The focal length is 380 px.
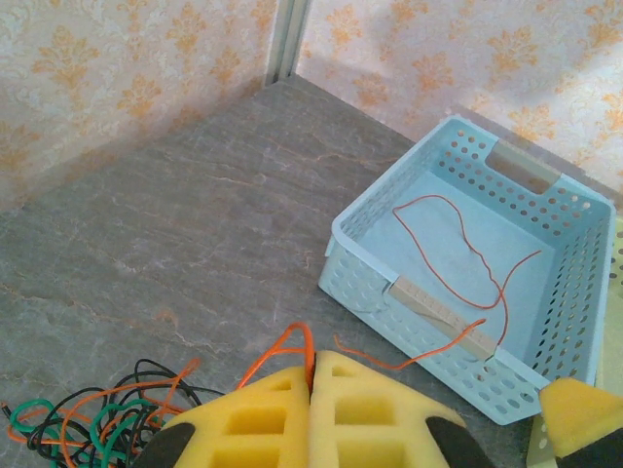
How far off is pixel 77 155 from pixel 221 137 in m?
0.156

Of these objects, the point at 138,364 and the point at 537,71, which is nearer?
the point at 138,364

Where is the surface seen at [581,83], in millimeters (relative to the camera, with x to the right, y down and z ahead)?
(310, -171, 428)

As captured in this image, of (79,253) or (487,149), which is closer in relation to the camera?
(79,253)

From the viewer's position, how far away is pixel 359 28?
529 mm

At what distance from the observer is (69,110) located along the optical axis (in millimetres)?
362

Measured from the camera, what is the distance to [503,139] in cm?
45.6

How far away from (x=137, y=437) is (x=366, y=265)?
187 mm

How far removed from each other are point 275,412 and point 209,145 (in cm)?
41.8

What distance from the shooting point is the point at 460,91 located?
50.1cm

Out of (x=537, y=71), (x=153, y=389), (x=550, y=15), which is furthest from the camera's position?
(x=537, y=71)

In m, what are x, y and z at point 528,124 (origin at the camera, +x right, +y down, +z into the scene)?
(0.279, -0.139, 0.479)

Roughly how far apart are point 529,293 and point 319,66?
1.418 feet

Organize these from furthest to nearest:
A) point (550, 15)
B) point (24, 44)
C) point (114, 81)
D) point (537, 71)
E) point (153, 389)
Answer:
point (537, 71) → point (550, 15) → point (114, 81) → point (24, 44) → point (153, 389)

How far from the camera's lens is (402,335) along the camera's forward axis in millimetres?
317

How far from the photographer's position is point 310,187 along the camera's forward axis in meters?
0.445

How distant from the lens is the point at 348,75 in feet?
1.881

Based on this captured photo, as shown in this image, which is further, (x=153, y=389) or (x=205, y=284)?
(x=205, y=284)

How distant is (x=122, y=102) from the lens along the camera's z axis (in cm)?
40.8

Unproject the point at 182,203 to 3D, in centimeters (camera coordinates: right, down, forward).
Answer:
(-12.4, -3.2, 38.2)

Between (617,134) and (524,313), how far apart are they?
0.240 metres

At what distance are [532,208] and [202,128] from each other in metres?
0.416

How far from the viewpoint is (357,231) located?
1.235 feet
